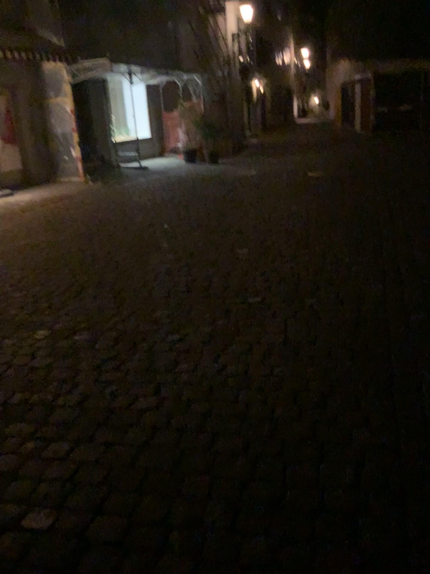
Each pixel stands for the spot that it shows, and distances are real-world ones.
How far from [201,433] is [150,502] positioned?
1.40ft

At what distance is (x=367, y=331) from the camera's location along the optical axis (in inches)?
112

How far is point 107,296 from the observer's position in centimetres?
394

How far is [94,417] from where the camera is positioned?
94.0 inches

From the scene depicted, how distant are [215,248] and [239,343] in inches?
81.0

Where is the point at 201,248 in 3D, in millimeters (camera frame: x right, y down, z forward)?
(-128, -325, 4910)

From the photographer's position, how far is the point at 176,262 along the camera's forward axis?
458cm

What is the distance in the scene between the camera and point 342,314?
3125 mm

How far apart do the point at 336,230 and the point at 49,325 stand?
2967mm

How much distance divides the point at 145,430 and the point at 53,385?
0.77 metres

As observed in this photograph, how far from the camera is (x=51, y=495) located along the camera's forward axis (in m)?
1.91

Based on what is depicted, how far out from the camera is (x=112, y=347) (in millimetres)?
3064

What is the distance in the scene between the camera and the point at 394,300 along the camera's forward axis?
321 centimetres

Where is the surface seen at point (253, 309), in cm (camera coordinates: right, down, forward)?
(27, 20, 336)

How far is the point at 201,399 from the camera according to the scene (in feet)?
7.95

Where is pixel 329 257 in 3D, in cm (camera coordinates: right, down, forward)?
(100, -20, 416)

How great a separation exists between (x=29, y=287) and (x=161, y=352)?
2.04 metres
